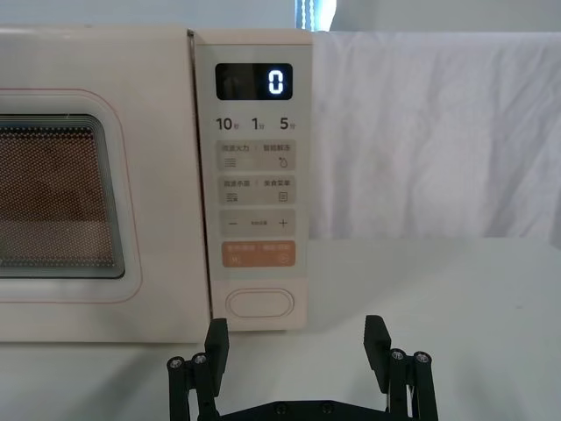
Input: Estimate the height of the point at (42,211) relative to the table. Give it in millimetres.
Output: 122 millimetres.
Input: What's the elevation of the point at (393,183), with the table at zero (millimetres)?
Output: 63 millimetres.
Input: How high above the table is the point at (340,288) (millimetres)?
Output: 0 millimetres.
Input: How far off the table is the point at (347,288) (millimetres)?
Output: 0 millimetres.
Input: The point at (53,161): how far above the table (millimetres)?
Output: 161 millimetres.
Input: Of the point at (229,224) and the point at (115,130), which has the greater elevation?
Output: The point at (115,130).
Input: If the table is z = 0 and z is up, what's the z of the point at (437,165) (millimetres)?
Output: 95 millimetres.
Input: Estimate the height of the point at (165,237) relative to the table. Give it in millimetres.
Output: 101 millimetres.
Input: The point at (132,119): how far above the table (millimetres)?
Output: 191 millimetres.
